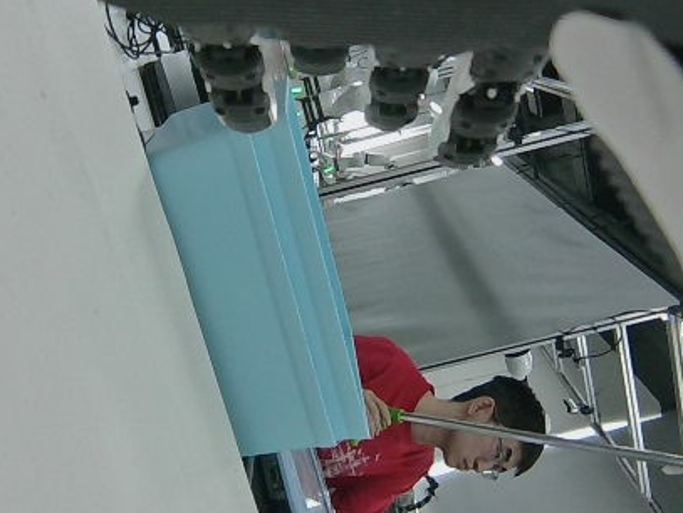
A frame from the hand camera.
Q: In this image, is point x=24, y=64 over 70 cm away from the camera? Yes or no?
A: no
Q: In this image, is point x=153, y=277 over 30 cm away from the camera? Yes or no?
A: yes
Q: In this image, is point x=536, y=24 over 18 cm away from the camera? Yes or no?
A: no
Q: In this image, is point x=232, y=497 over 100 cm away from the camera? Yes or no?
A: no
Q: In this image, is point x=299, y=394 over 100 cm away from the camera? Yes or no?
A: no
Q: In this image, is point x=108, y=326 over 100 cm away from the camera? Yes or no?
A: no
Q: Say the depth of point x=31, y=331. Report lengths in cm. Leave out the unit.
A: 35.8
